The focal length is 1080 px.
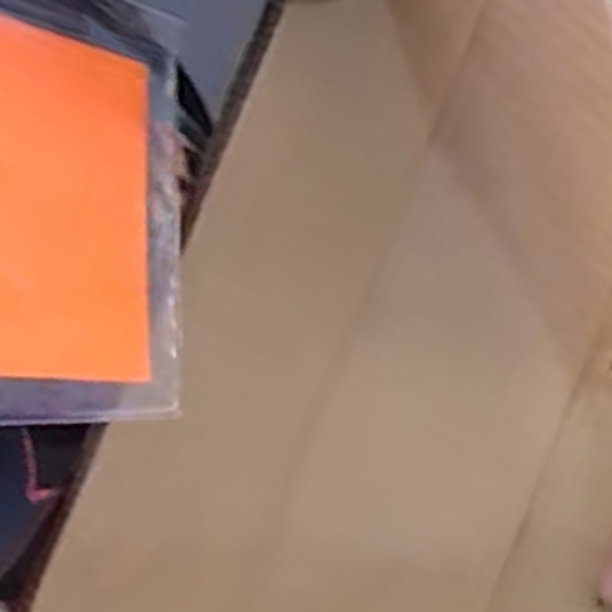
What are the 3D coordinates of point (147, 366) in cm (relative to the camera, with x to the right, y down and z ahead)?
(-3.8, 1.5, 26.3)

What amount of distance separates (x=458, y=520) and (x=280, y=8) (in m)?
0.186

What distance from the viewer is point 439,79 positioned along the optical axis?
358mm

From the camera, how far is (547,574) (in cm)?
40.2

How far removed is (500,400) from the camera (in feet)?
1.262

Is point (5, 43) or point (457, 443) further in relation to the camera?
point (457, 443)

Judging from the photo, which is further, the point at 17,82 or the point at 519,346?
the point at 519,346

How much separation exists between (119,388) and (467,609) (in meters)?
0.196

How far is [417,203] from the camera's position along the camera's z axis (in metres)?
0.357

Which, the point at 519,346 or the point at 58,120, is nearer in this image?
the point at 58,120

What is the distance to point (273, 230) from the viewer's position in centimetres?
32.0

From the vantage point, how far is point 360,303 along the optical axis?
34.5 cm

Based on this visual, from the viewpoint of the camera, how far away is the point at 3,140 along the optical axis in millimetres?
237

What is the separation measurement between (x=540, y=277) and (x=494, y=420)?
5.5 cm

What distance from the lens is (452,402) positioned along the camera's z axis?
0.370 m

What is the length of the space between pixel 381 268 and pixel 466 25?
8.7cm

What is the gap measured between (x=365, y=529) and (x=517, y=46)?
0.174 metres

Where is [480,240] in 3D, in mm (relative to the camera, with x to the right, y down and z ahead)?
(61, -23, 375)

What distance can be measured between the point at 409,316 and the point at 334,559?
84mm

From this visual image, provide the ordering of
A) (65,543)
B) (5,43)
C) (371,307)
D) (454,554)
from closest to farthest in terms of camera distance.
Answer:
(5,43)
(65,543)
(371,307)
(454,554)

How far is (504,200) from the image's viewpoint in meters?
0.381

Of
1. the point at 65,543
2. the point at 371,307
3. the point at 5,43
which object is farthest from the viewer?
the point at 371,307

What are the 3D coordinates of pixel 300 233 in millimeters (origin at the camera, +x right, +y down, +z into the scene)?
(-2, -22, 326)
